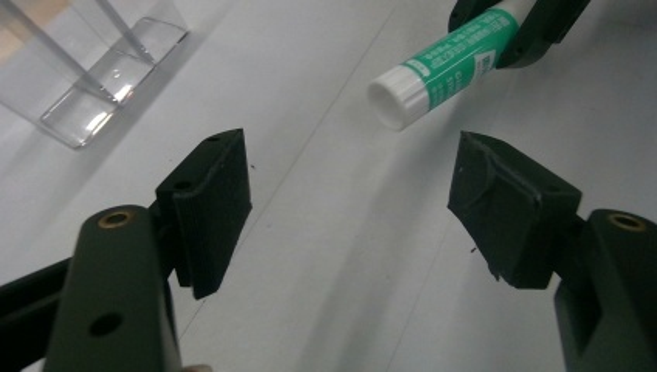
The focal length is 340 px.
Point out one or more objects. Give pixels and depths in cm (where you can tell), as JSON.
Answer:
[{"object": "clear plastic divided organiser", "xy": [99, 65]}, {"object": "glue stick", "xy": [450, 59], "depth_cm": 13.9}]

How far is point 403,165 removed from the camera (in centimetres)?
18.4

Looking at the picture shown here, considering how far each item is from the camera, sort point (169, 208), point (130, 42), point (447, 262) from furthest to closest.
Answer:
point (130, 42) → point (447, 262) → point (169, 208)

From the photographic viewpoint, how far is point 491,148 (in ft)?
0.314

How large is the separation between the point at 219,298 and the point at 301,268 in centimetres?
4.4

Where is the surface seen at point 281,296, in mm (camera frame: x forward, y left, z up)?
(164, 23, -54)

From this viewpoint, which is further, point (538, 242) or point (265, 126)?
point (265, 126)

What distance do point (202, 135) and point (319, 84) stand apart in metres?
0.083

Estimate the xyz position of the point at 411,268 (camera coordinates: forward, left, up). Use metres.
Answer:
(0.159, -0.039, -0.039)

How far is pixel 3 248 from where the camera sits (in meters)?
0.204

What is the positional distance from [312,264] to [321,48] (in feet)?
0.494

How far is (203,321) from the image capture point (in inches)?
6.48

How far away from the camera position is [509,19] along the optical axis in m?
0.147

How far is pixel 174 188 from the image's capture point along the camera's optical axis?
0.079 m

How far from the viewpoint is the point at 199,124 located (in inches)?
8.74

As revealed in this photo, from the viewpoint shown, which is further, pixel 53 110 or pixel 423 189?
pixel 53 110

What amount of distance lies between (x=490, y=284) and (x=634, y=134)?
0.111m

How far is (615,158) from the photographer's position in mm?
167
